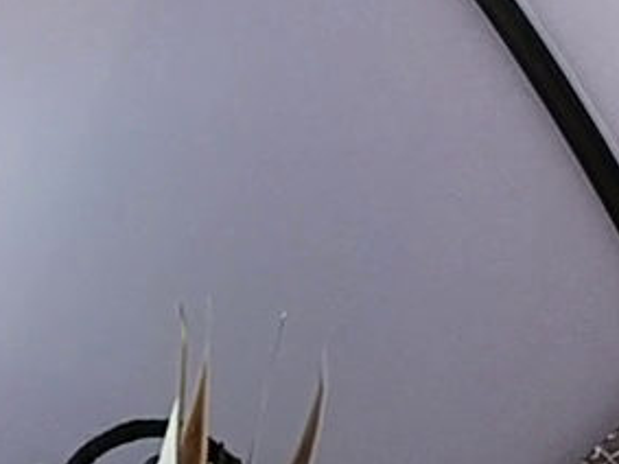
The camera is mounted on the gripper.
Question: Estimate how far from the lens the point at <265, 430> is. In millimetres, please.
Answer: around 716 millimetres

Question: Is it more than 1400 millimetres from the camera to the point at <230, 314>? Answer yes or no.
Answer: no

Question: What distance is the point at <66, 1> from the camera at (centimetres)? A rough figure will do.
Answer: around 72 centimetres

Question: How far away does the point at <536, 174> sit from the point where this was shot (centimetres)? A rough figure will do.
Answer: around 83 centimetres

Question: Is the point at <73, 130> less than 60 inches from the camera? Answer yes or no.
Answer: yes

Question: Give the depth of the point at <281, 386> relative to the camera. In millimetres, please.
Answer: around 723 millimetres

